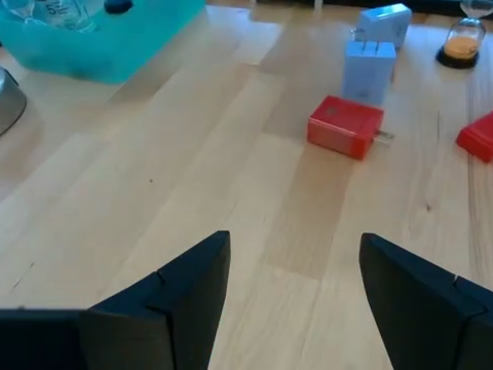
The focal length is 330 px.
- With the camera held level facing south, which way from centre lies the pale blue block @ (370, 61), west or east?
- west
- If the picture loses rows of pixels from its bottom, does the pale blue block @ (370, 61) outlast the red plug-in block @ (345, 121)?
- yes
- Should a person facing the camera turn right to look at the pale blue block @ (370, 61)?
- no
